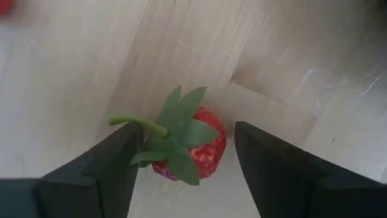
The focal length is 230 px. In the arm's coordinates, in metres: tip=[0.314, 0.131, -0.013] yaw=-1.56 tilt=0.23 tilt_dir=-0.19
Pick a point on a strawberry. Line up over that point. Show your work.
Strawberry: at (189, 145)
Where the gripper would land: (185, 139)
Error right in the image ≈ 0.000 m
Error up in the image ≈ 0.000 m
Image right, in the arm's axes = (cos(yaw), sin(yaw)) = (cos(-1.56), sin(-1.56)) = (0.011, -1.000)
Image up, in the arm's axes = (-sin(yaw), cos(yaw)) = (1.000, 0.011)
Move = error right × image right + error up × image up = 0.000 × (0.011, -1.000) + 0.000 × (1.000, 0.011) = (0.000, 0.000) m
Goal = tip + move = (0.314, 0.131) + (0.000, 0.000) = (0.314, 0.131) m
Distance to move = √(0.000² + 0.000²) = 0.000 m
Lined up already (within 0.02 m)? 0.000 < 0.02, so yes
